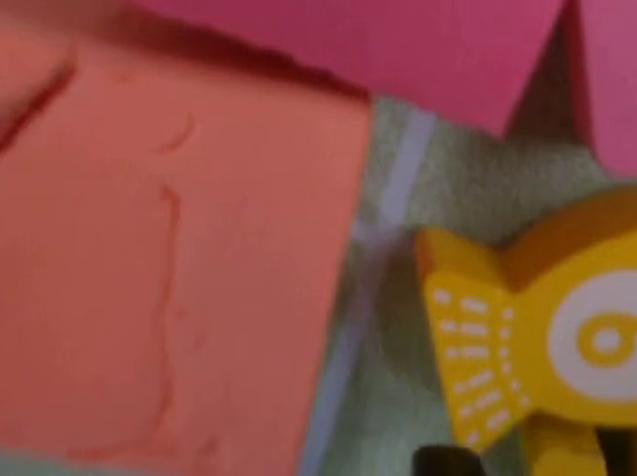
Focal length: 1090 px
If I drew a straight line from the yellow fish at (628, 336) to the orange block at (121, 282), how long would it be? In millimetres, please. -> Straight line: 53 millimetres.
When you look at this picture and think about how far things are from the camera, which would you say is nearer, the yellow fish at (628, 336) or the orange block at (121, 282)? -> The orange block is closest.
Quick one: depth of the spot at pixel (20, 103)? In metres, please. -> 0.078 metres, roughly.
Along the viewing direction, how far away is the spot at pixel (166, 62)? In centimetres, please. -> I'd say 7.8 centimetres.
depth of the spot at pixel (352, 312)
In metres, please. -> The depth is 0.122 metres.
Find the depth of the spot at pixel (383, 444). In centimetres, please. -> That's 12.8 centimetres.
